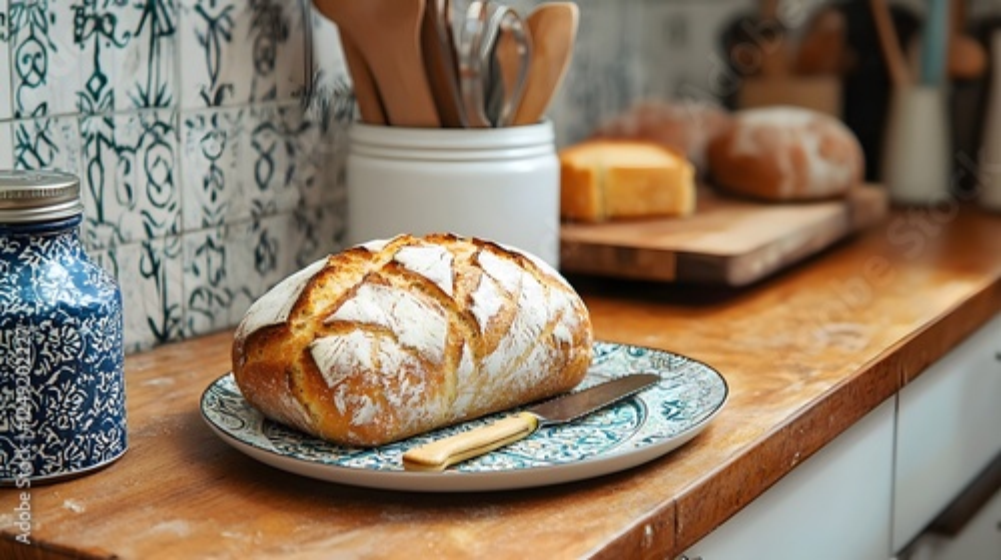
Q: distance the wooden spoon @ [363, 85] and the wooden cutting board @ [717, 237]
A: Roughly 34cm
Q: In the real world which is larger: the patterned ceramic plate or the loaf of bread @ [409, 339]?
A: The patterned ceramic plate
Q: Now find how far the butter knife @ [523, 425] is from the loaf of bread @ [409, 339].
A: Roughly 9cm
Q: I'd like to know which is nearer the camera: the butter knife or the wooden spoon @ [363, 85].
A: The butter knife
